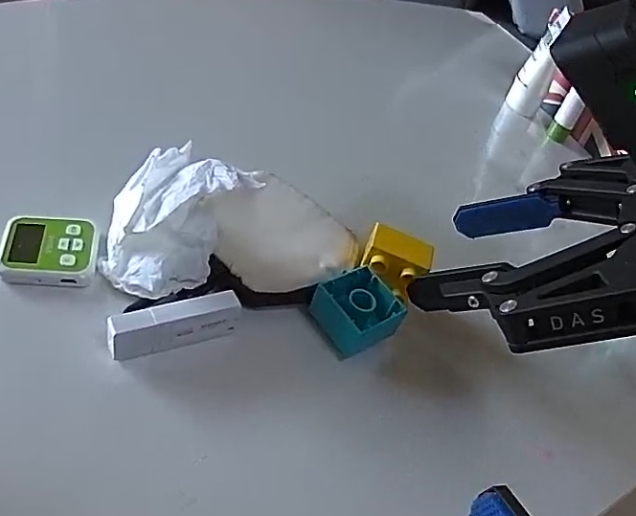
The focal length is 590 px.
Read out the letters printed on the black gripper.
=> DAS
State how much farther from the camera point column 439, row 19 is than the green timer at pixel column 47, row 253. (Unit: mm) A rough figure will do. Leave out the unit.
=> 400
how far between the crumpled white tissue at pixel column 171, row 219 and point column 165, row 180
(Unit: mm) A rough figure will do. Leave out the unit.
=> 17
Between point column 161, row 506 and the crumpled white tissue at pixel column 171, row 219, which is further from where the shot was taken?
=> crumpled white tissue at pixel column 171, row 219
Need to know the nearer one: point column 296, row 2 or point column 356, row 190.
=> point column 356, row 190
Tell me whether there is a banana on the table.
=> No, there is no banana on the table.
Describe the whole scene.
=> A black gripper reaches in from the right over a smooth grey table. A cluster of items lies in front of it, including a crumpled white tissue, a small white box, a green and white device with a screen, and yellow and teal toy bricks. A few tube-like items are in the background at the upper right.
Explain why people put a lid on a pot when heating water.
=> A lid traps heat and steam, so the water boils faster and less energy is wasted.
